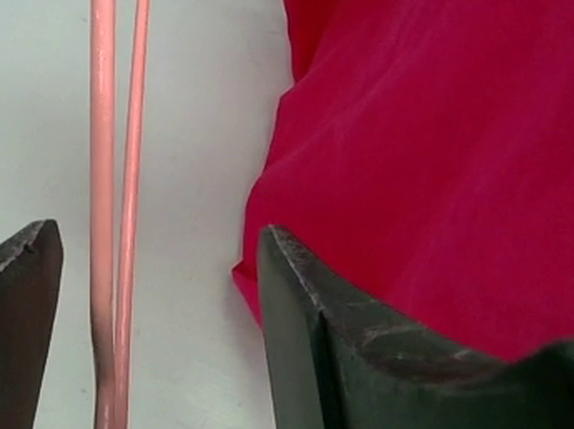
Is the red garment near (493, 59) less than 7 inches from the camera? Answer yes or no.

No.

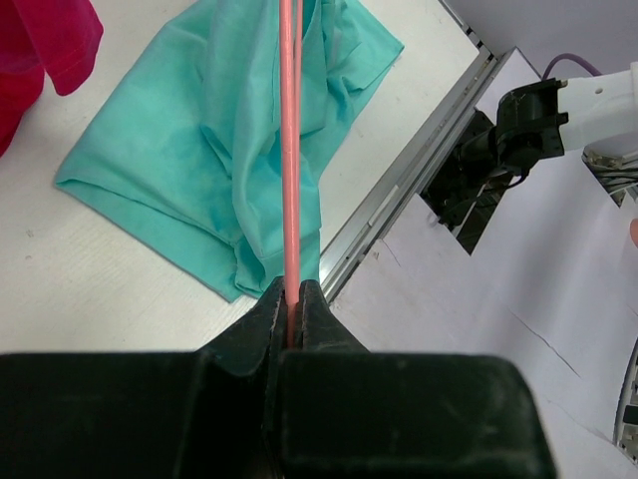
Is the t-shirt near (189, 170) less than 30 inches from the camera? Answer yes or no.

Yes.

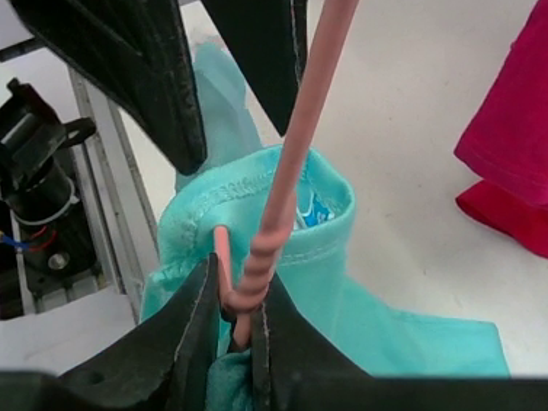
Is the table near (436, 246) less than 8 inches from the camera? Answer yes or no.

No.

